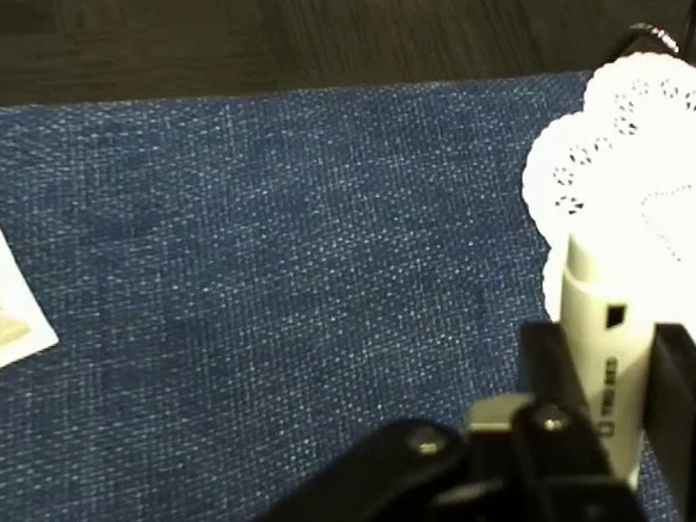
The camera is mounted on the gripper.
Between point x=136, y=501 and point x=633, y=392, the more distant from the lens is point x=136, y=501.
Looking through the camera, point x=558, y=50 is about one hundred sixty-five centimetres away.
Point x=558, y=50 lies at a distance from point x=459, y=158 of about one hundred thirty centimetres.
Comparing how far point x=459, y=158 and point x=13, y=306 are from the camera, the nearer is point x=13, y=306.
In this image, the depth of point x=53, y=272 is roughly thirty-seven centimetres.
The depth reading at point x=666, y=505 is thirty-eight centimetres.
